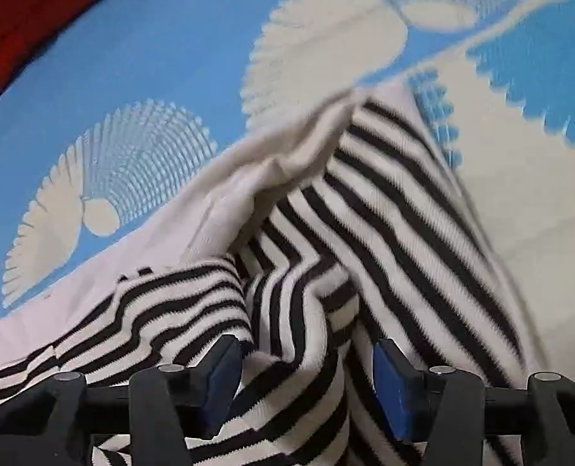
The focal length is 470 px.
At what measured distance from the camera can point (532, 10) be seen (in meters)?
0.252

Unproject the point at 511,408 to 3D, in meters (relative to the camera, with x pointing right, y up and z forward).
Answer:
(0.044, -0.035, 0.083)

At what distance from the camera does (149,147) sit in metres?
0.381

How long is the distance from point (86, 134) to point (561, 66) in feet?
1.391

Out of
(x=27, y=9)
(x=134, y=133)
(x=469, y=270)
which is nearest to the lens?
(x=469, y=270)

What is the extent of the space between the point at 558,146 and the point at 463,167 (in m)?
0.053

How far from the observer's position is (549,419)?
6.9 centimetres

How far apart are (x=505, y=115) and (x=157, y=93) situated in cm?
30.2

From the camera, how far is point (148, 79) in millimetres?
432

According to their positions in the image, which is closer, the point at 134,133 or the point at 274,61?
the point at 274,61

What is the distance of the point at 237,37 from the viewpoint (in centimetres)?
38.6

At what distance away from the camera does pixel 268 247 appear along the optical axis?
0.840ft

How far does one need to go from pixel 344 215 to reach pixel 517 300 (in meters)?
0.095

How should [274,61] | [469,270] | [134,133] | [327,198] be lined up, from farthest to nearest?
[134,133] > [274,61] > [327,198] > [469,270]

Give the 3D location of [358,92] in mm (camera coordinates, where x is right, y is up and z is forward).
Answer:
(41, 83, 271)

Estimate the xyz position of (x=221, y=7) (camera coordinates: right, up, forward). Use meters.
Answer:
(-0.066, 0.218, 0.424)

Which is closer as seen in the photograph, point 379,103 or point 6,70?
point 379,103

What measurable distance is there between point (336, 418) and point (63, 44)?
25.70 inches

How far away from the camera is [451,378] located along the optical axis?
0.092 metres

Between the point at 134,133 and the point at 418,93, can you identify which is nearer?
the point at 418,93

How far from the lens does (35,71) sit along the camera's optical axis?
2.048 feet

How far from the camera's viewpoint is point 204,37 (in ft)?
1.357

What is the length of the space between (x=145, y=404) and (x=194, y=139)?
296mm
